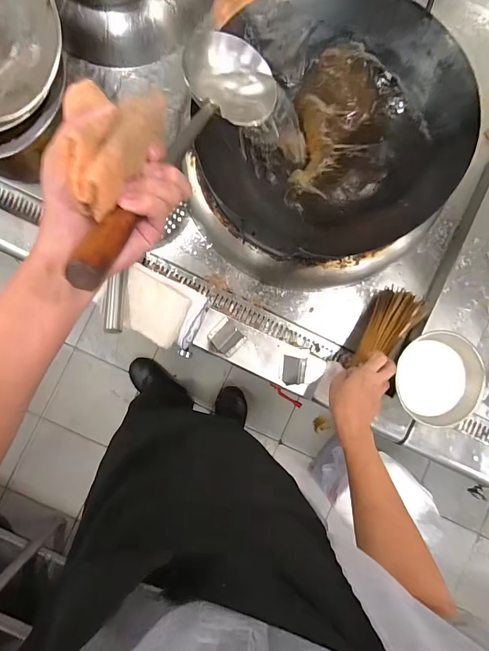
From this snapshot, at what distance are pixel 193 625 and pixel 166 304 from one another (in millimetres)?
548

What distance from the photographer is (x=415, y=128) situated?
2.221 ft

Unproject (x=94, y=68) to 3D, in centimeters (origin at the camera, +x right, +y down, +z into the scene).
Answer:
(-31.6, -53.7, 78.8)

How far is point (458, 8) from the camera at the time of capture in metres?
0.850

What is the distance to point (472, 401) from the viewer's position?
69.0 centimetres

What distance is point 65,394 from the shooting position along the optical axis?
4.850 feet

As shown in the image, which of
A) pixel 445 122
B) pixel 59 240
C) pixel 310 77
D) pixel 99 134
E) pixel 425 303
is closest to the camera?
pixel 99 134

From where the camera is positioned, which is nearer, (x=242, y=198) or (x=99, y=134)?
(x=99, y=134)

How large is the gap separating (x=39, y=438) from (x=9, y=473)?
0.173m

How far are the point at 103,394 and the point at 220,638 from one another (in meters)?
1.437

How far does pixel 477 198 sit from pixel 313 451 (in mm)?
1061

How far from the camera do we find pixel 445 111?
612 millimetres

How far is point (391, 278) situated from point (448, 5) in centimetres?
61.1

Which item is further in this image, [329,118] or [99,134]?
[329,118]

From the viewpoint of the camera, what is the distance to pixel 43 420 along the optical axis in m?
1.455

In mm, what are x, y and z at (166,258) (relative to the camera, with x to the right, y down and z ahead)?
(-166, -140, 785)

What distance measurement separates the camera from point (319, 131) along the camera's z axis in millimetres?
679

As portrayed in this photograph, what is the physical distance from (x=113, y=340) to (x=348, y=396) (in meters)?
1.145

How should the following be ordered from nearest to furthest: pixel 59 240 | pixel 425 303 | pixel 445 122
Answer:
pixel 59 240
pixel 445 122
pixel 425 303

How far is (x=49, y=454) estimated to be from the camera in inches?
57.83

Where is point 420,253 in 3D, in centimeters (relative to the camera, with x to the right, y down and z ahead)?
(37.5, -15.2, 81.0)

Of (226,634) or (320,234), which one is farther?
(320,234)

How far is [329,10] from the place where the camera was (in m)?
0.642
